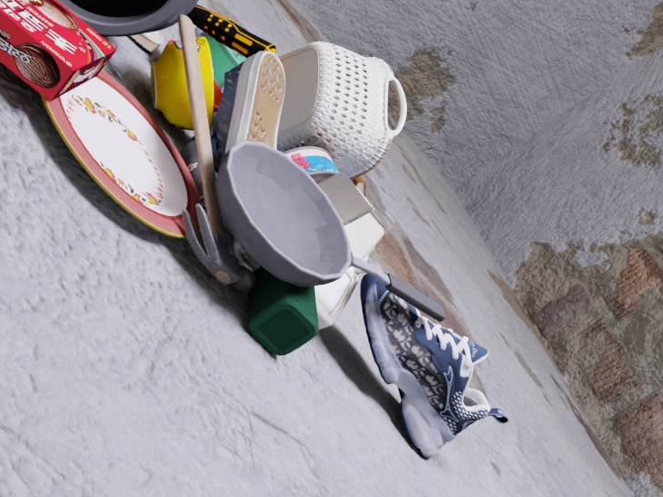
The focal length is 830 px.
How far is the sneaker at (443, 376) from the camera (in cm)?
105.1
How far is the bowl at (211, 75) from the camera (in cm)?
116.8
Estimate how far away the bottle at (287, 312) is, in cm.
90.1
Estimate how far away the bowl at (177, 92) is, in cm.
102.8
